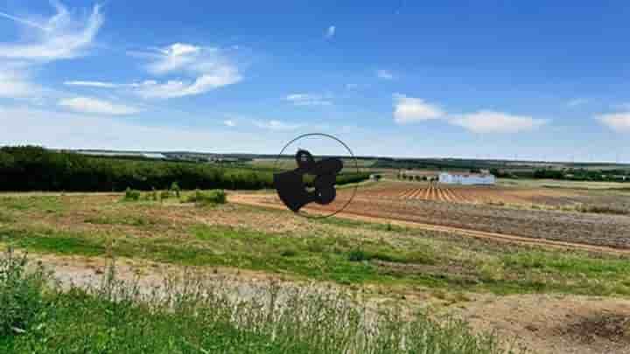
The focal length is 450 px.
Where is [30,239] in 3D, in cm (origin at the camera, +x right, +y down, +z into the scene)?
(-815, 180, 1296)

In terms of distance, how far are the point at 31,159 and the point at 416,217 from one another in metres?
31.9

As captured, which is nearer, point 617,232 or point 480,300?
point 480,300

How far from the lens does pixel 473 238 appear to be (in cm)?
2250

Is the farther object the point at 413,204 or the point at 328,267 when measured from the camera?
the point at 413,204

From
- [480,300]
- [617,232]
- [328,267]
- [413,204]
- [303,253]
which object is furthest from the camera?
[413,204]

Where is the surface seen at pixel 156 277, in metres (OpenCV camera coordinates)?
(-3.57, 2.26, 10.18)

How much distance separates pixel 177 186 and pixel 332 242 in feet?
97.9

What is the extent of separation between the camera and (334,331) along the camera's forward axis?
183 inches

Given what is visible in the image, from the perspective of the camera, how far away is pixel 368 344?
4562 mm

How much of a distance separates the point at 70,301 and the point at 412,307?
20.9 ft

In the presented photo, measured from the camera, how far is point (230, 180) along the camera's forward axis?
53.8 metres

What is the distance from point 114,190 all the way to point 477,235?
33.9 meters

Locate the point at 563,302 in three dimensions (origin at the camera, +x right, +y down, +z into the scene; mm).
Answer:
(5498, 2783, 10008)

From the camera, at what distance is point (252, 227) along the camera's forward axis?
2169cm

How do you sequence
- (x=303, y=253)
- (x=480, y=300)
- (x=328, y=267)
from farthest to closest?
1. (x=303, y=253)
2. (x=328, y=267)
3. (x=480, y=300)

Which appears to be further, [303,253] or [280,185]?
[303,253]

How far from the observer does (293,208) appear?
7.16 m

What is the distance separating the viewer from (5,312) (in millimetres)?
3992

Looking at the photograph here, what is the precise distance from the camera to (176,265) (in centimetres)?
1174

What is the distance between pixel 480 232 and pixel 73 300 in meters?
23.7

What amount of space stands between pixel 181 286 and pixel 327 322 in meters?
4.84

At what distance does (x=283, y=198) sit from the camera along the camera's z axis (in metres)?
7.17
